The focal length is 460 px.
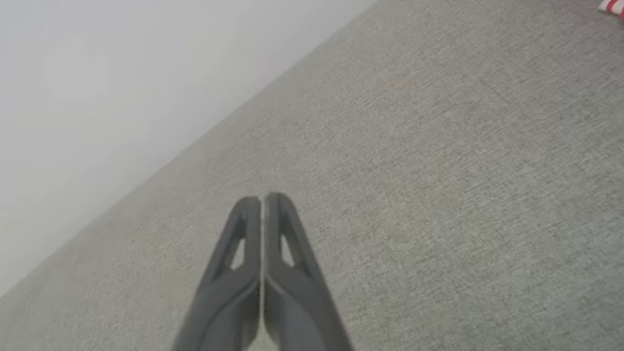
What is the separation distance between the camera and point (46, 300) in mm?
437

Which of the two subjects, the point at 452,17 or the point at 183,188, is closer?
the point at 452,17

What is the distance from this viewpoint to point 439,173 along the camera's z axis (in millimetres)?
231

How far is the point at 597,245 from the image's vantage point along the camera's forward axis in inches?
6.92

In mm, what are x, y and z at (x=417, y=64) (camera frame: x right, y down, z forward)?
(67, -71, 292)

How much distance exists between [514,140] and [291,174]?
0.443 ft

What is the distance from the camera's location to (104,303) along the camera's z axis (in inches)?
13.85

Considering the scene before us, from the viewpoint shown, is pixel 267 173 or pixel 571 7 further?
pixel 267 173

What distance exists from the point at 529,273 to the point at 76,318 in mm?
342

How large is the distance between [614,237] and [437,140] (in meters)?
0.090

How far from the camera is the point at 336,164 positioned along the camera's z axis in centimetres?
28.0

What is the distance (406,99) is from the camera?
27.8cm

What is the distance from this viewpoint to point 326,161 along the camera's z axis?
11.27 inches

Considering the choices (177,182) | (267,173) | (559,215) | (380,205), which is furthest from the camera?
(177,182)

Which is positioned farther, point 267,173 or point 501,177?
point 267,173

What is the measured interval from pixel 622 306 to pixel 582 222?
32 mm

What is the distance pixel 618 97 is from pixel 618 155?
0.097ft

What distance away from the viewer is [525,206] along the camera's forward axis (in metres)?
0.198

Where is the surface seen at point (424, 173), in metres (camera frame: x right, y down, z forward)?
(0.056, -0.001, 0.236)

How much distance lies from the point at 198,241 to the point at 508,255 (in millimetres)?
203

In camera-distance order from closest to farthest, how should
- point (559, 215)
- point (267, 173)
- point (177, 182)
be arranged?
point (559, 215) < point (267, 173) < point (177, 182)

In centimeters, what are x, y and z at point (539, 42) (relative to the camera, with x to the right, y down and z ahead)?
(11.8, -7.0, 24.4)

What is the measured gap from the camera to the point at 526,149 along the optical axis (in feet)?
0.695
